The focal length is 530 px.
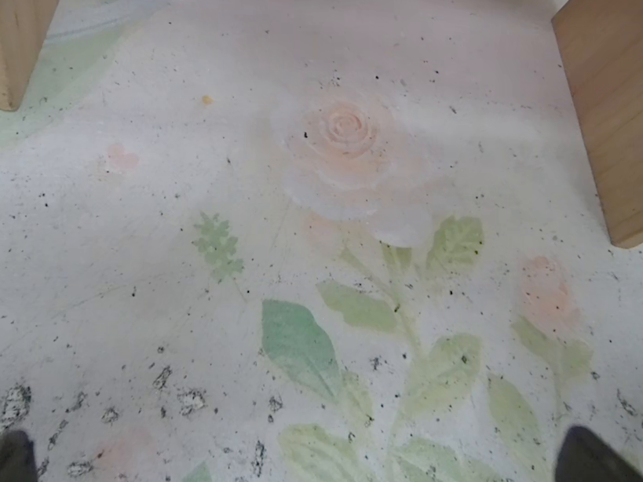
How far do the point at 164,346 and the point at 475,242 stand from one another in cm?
18.8

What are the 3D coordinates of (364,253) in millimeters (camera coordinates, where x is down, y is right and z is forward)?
(4, 23, 297)

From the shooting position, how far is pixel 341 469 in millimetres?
252

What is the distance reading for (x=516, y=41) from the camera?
1.373ft

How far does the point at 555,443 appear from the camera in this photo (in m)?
0.296

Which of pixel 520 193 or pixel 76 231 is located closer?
pixel 76 231

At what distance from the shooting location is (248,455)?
0.241 metres

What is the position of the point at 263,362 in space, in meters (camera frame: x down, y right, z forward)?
(0.051, -0.028, 0.256)

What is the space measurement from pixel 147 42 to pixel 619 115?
12.65 inches

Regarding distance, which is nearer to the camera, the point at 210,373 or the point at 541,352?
the point at 210,373

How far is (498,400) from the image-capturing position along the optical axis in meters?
0.293

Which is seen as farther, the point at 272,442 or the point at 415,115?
the point at 415,115

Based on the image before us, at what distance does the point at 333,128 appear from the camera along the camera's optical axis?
12.65 inches

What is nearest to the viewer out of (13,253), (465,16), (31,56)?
(13,253)

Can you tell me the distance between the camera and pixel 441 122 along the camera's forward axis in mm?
355

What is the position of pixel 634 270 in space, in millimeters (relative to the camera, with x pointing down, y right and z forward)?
(16, 207, 365)

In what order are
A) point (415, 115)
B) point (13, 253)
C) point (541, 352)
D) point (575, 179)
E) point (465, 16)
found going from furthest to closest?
1. point (465, 16)
2. point (575, 179)
3. point (415, 115)
4. point (541, 352)
5. point (13, 253)

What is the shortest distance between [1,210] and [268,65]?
0.168m

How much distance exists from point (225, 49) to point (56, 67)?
3.82 inches

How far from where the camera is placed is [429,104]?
0.358 m

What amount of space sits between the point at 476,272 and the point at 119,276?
19.8 centimetres

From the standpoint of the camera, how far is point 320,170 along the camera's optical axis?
30.7 cm

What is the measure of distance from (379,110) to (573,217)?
14.8 cm
